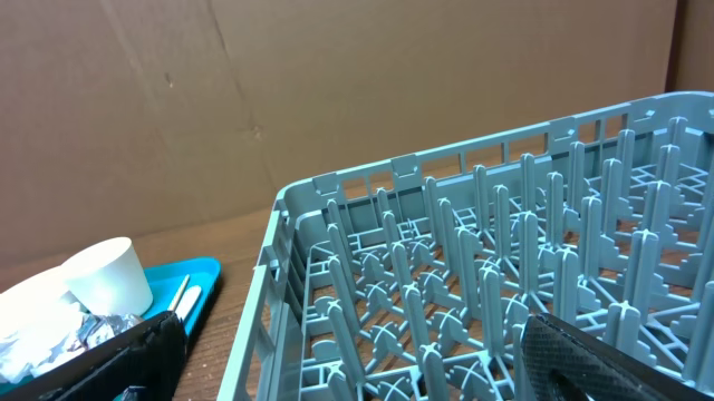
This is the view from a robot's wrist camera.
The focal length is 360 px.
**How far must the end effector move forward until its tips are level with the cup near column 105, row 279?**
~24.5cm

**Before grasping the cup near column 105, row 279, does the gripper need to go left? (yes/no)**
yes

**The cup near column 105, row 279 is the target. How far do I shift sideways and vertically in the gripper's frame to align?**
27.2cm to the left and 17.0cm down

